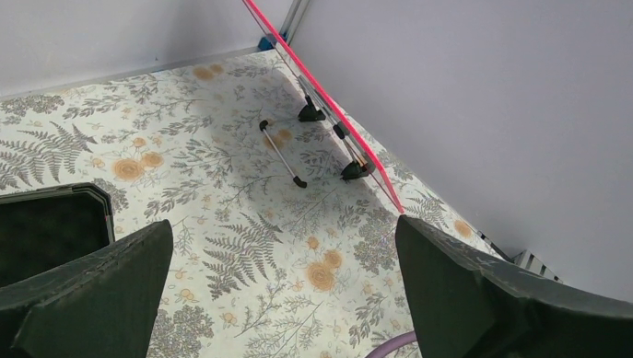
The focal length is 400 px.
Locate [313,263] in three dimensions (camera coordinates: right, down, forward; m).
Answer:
(-0.005, 0.125, 0.585)

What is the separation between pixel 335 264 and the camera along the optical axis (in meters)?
0.60

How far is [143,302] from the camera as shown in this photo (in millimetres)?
117

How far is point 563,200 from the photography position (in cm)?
78.2

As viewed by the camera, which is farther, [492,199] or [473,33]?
[492,199]

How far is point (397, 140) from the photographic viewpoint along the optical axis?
0.93 m

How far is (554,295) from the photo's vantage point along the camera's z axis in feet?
0.26

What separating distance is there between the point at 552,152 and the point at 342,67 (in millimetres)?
469

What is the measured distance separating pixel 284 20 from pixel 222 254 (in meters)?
0.65

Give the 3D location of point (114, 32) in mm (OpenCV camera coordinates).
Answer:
(-325, -235, 610)

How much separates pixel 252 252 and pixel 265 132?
26.1cm

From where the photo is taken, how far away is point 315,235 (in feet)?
2.05

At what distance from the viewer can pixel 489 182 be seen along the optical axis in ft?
2.78

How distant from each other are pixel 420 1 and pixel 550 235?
532 millimetres

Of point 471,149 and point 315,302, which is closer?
point 315,302

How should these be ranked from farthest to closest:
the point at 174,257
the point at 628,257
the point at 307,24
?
1. the point at 307,24
2. the point at 628,257
3. the point at 174,257

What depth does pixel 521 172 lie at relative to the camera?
31.73 inches

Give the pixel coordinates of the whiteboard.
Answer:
(302, 81)
